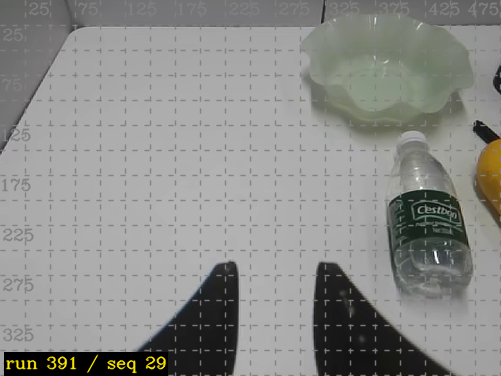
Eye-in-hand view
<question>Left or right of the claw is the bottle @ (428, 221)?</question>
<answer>right</answer>
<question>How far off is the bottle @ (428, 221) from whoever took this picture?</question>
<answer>372 mm</answer>
